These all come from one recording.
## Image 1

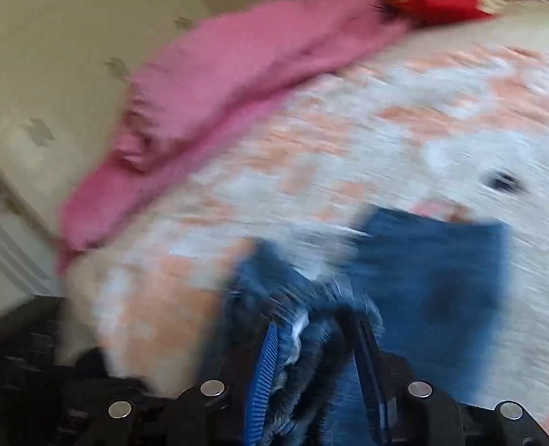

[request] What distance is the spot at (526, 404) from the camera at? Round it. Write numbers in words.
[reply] ten centimetres
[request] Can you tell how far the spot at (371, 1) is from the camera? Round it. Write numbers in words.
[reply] eighty-nine centimetres
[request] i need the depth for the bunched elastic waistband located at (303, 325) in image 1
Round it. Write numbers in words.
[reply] fourteen centimetres
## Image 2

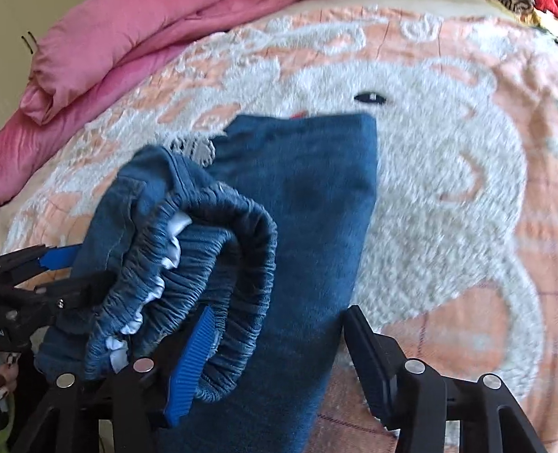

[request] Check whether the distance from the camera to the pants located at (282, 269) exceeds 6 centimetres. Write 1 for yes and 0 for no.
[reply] 1
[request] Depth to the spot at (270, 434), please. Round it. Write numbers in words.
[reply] nine centimetres
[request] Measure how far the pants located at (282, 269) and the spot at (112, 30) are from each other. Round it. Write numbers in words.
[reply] sixty-two centimetres
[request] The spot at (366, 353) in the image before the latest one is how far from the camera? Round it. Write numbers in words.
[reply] nine centimetres
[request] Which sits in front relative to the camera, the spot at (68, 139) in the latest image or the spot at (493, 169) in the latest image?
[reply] the spot at (493, 169) in the latest image
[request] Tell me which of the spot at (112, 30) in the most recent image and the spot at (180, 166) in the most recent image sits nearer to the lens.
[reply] the spot at (180, 166) in the most recent image
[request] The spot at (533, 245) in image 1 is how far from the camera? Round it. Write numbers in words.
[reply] fifteen centimetres
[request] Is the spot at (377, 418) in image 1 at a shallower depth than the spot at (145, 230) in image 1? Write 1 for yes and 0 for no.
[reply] 1
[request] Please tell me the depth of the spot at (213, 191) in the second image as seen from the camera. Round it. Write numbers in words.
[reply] twelve centimetres
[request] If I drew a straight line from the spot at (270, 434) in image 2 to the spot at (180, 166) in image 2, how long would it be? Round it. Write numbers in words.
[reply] fifteen centimetres
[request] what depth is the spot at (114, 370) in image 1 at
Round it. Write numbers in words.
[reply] thirty-four centimetres
